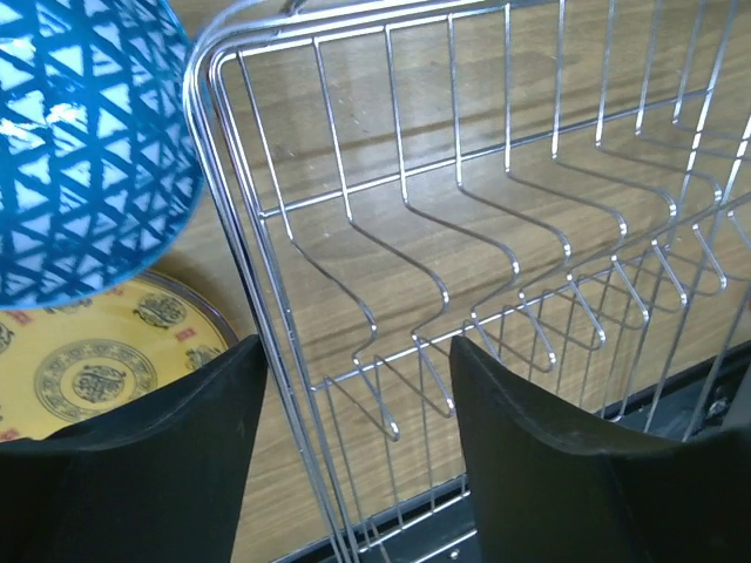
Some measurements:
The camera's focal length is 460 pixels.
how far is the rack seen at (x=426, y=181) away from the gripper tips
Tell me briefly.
Close to 14.3 centimetres.
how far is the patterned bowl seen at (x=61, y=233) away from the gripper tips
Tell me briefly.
Close to 11.6 centimetres.
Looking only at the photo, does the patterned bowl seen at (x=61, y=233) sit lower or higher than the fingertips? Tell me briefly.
In the photo, the patterned bowl seen at (x=61, y=233) appears higher than the fingertips.
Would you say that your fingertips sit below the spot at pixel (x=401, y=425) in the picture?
No.
